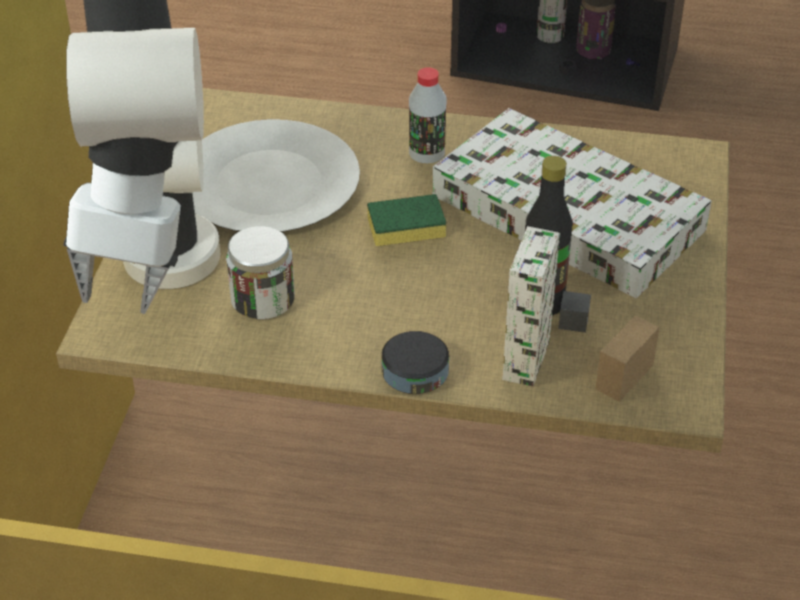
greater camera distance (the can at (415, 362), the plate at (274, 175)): The plate
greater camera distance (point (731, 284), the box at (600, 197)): Point (731, 284)
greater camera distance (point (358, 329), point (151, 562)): Point (358, 329)
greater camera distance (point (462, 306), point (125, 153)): Point (462, 306)
